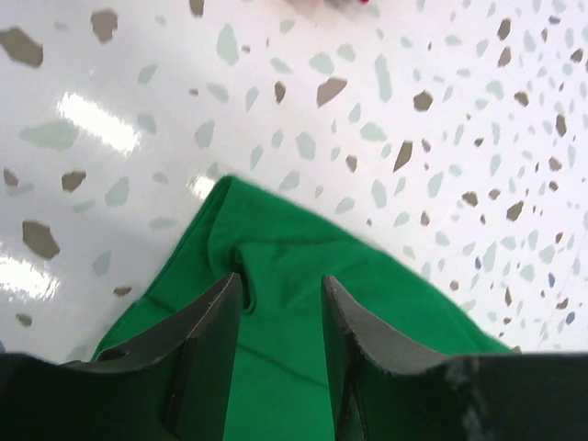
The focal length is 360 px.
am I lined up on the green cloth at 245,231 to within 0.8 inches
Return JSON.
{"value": false}

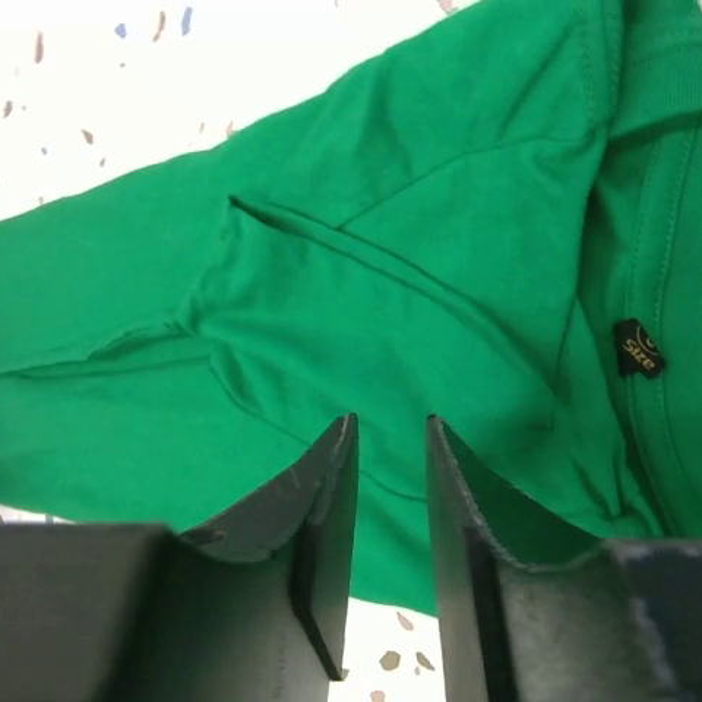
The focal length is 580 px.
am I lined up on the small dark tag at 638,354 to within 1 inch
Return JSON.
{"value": false}

